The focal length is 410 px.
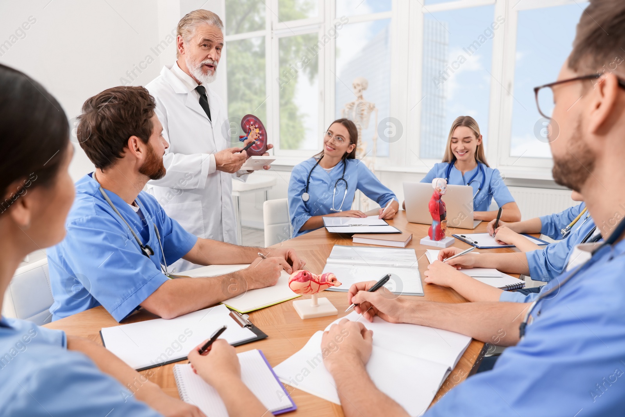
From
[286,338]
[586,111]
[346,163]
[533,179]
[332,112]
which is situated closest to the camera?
[586,111]

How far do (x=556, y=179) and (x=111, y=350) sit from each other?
1.06m

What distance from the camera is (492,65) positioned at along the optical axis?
13.4 feet

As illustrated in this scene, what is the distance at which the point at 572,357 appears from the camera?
1.80 ft

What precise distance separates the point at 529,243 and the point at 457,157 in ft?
3.79

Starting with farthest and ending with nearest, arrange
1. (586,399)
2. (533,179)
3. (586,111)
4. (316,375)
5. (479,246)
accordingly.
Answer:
(533,179), (479,246), (316,375), (586,111), (586,399)

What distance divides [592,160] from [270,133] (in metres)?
5.02

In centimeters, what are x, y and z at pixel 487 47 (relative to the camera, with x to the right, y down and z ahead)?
(176, -162, 412)

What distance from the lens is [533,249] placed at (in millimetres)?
1832

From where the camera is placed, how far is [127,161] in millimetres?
1434

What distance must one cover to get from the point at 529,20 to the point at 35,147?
14.7ft

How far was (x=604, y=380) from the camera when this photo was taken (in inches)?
21.3

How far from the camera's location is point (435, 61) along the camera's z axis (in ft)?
14.4

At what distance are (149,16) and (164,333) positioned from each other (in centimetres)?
476

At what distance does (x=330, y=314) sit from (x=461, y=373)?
0.41 m

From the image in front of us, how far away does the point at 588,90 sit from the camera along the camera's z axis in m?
0.65

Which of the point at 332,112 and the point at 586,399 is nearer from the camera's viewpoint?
the point at 586,399

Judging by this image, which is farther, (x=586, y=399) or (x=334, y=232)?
(x=334, y=232)

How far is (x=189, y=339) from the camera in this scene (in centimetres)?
107

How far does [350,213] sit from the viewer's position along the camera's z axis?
103 inches

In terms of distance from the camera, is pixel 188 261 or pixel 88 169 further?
pixel 88 169

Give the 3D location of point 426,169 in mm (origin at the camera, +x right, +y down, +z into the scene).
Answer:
(1241, -430, 4461)

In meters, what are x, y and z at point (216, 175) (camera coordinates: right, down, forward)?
(-0.58, -0.20, 2.46)
